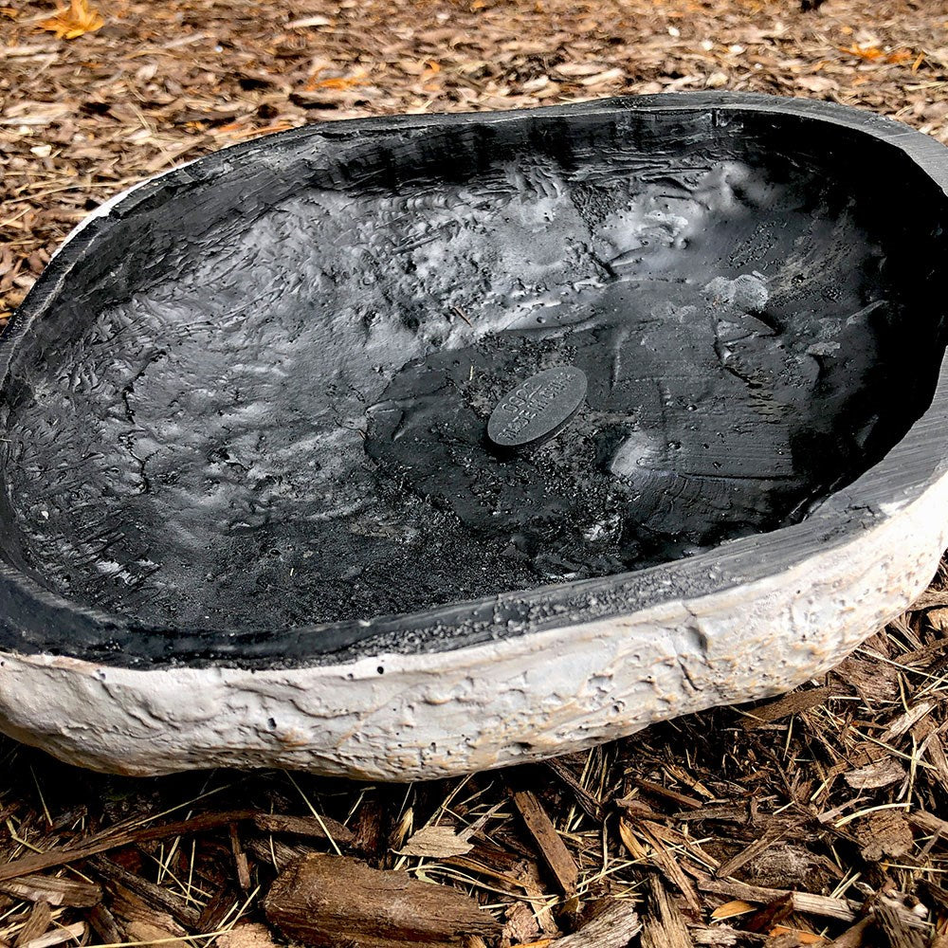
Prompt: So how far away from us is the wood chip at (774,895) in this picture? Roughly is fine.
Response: 57 cm, roughly.

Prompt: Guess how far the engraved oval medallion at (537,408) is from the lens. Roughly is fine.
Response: The engraved oval medallion at (537,408) sits about 68 cm away.

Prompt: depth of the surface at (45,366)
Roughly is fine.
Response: Depth: 62 cm.

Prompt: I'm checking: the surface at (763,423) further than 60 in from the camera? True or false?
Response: False

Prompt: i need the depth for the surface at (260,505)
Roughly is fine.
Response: 64 cm, roughly.

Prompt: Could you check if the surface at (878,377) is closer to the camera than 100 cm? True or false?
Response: True

